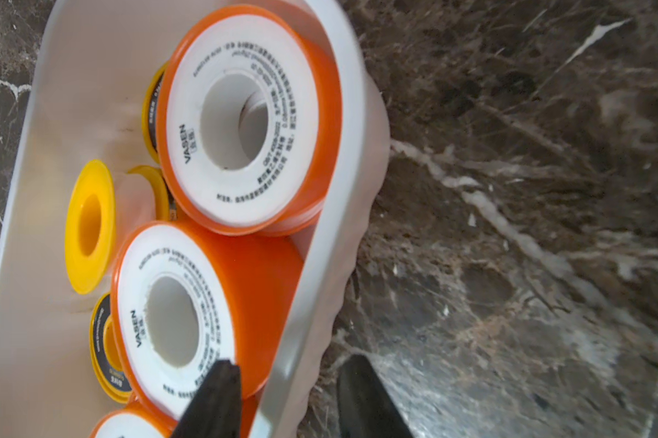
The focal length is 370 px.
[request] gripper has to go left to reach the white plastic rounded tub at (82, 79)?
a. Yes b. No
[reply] a
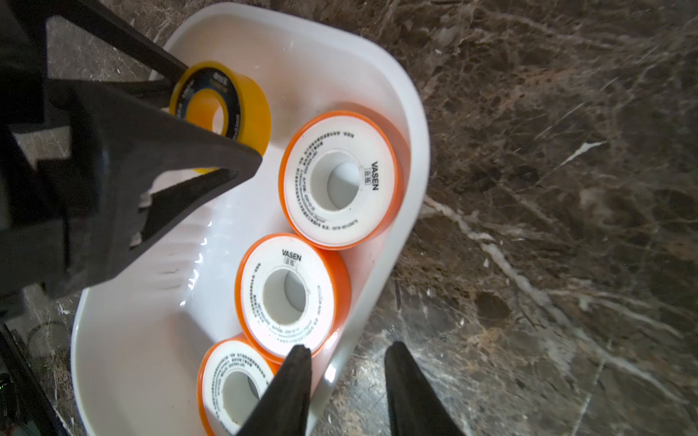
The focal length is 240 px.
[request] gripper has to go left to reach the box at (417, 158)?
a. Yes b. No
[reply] b
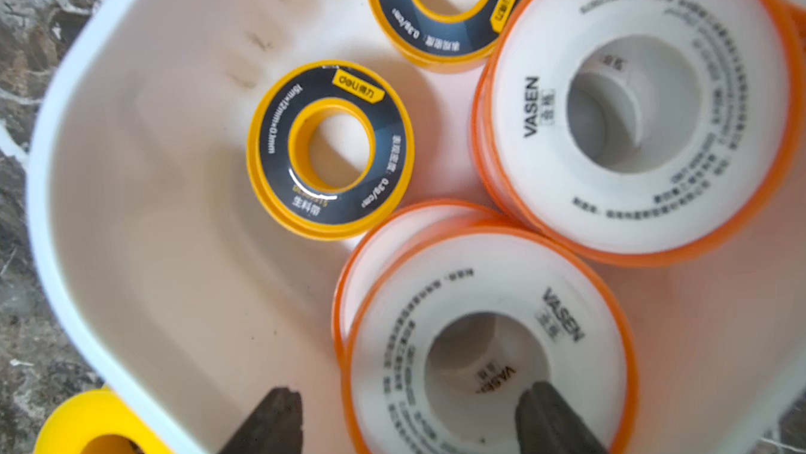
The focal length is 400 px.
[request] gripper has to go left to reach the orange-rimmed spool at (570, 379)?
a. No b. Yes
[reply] a
